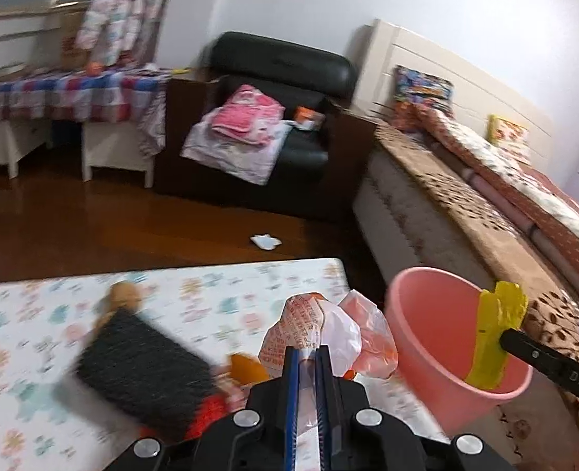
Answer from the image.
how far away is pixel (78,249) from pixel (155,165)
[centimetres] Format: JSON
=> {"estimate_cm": 51.3}
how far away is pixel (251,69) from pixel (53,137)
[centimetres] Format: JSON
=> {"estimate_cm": 129.9}
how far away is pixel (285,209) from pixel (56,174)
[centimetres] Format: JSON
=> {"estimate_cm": 125.1}
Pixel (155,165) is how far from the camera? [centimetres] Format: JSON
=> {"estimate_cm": 133.5}
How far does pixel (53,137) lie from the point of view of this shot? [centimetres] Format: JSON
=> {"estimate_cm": 157.2}
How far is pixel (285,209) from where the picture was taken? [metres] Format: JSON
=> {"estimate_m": 1.460}
